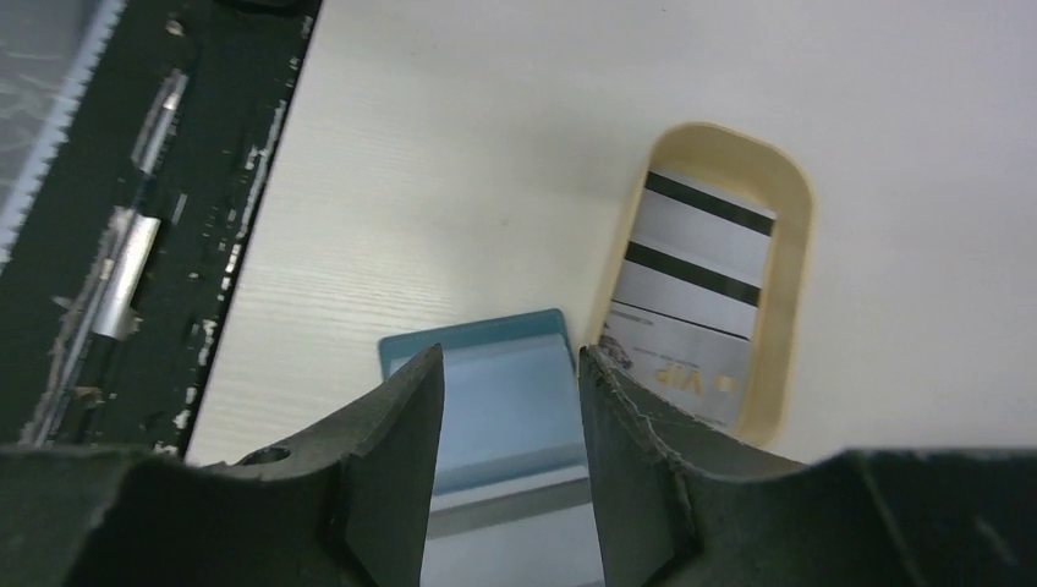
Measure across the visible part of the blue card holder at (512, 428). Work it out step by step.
True size: about 8.4 cm
Edge pixels: (469, 324), (499, 481)
Size in the image = sqrt((499 - 469)^2 + (481 - 324)^2) = 160 px
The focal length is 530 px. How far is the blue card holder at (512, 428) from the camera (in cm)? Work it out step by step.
Depth = focal length * true size / size in the image = 530 * 8.4 / 160 = 27.8 cm
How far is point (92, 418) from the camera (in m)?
0.261
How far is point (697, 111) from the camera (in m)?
0.361
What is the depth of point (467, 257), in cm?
31.0
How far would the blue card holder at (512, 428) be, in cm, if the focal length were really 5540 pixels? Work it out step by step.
Depth = focal length * true size / size in the image = 5540 * 8.4 / 160 = 290.9 cm
